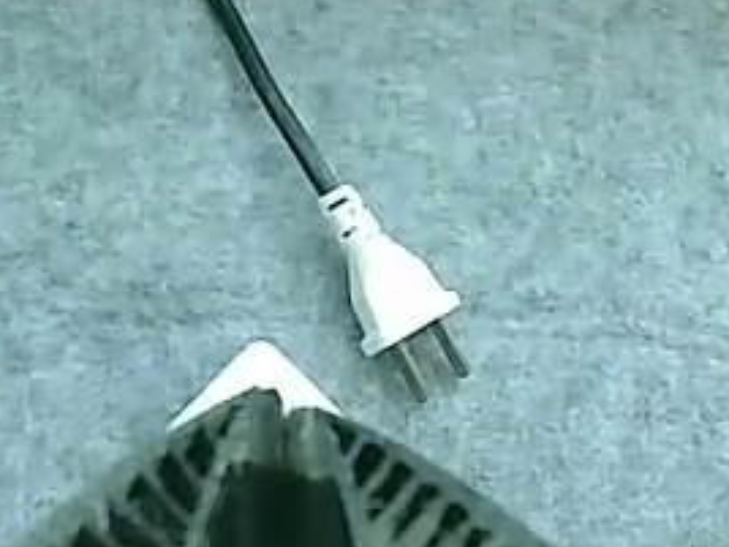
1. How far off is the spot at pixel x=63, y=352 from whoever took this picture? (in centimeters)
26.9 cm
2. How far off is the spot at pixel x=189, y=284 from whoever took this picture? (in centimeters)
28.3 cm
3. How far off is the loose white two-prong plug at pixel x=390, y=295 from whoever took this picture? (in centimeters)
28.3 cm
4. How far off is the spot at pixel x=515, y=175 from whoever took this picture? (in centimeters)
32.3 cm
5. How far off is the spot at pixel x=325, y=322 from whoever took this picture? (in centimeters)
29.0 cm
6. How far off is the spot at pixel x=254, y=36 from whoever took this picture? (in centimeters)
31.4 cm
